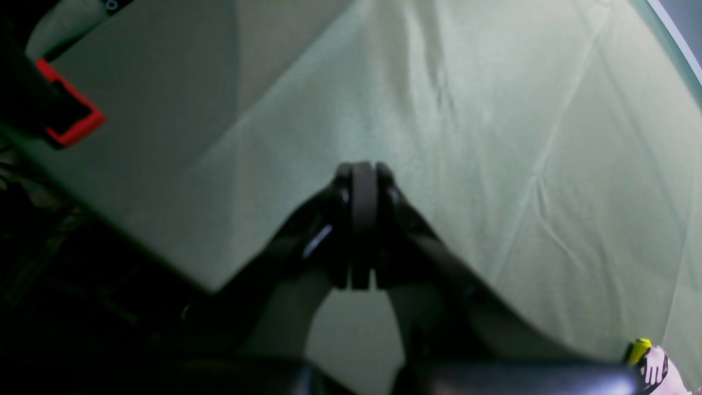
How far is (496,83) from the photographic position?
0.31m

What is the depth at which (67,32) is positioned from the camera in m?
0.19

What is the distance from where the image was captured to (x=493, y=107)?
0.30 meters

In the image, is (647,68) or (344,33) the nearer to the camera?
(344,33)

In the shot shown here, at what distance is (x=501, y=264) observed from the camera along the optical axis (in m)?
0.26

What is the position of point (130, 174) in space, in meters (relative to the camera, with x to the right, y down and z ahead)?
(-0.143, -0.016, 0.186)

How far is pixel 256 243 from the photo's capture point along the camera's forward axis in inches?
7.95

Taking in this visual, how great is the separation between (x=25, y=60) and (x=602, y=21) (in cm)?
59.0

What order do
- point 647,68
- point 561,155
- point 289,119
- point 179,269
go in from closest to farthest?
point 179,269 → point 289,119 → point 561,155 → point 647,68

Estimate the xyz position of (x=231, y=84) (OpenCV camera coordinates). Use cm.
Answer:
(-9.2, -8.5, 21.8)

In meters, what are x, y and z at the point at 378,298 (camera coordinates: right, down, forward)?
(0.016, 0.073, 0.221)

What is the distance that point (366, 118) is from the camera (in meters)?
0.25

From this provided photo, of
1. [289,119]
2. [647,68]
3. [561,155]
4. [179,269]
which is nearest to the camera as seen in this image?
[179,269]

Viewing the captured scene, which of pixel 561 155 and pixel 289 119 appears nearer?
pixel 289 119

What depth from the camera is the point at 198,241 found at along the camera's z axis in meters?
0.19

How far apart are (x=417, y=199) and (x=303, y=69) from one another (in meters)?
0.14

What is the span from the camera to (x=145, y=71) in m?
0.20

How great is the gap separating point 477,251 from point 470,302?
0.21 metres

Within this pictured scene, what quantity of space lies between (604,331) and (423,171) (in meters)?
0.25

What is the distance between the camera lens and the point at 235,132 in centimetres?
21.2

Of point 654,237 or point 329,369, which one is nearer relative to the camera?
point 329,369

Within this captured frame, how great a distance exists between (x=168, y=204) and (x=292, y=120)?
103 mm

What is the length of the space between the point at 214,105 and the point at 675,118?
582 millimetres
